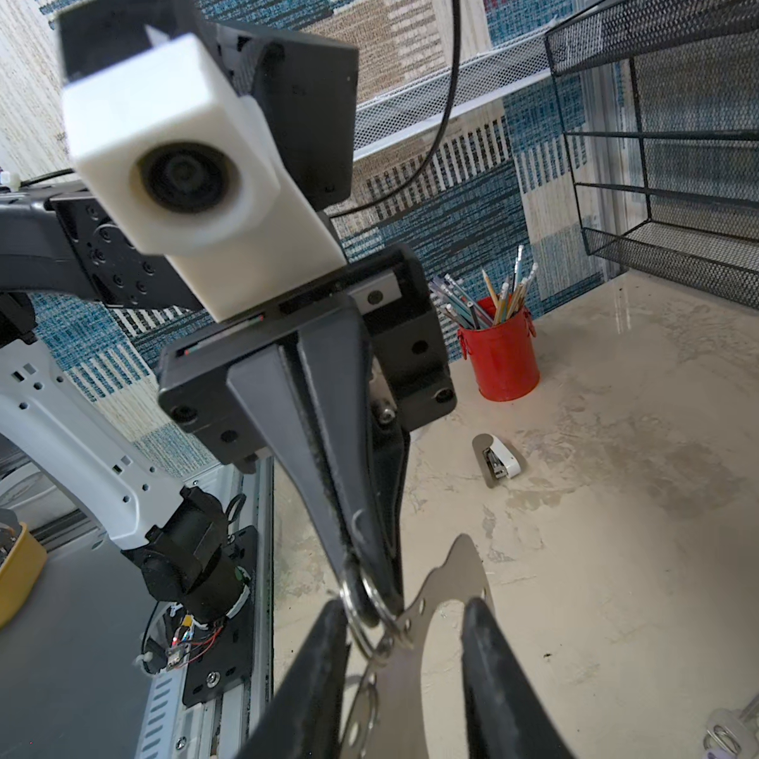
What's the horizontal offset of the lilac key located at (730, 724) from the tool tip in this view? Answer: Right 21.0 centimeters.
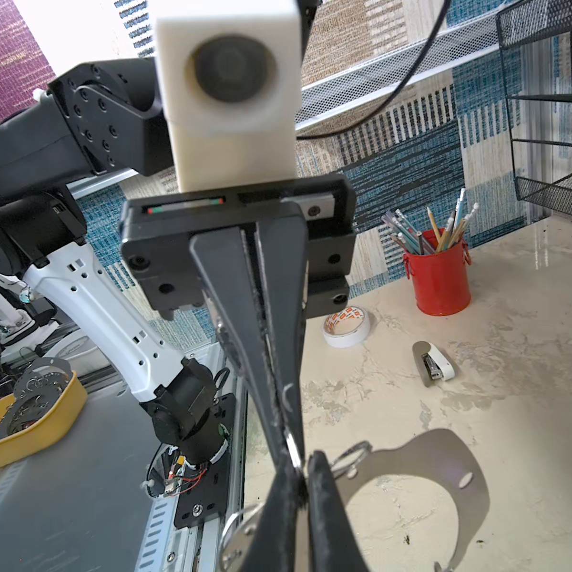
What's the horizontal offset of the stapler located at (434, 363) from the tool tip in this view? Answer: Right 18.1 centimeters.
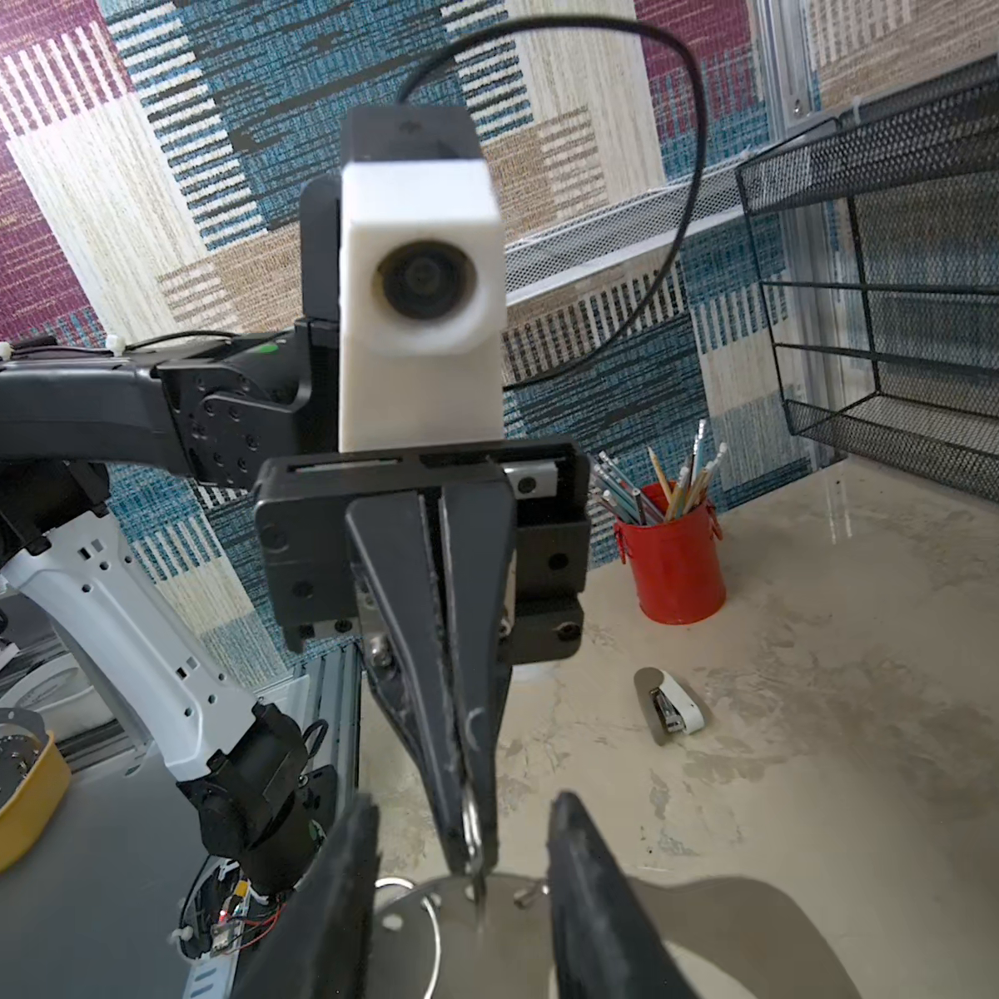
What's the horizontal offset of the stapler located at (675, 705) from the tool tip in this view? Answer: Right 17.7 centimeters.
